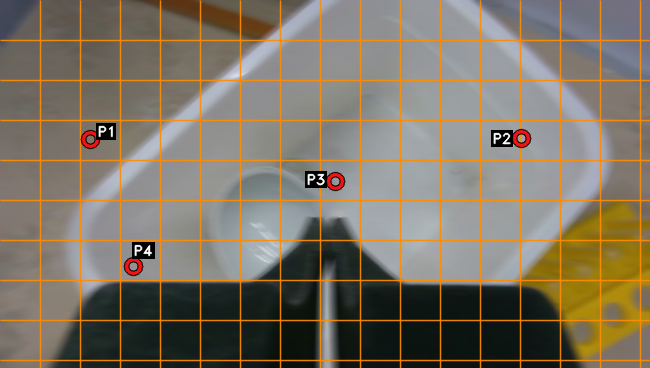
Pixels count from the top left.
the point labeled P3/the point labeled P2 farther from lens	point labeled P3
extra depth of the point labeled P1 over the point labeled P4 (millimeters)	161
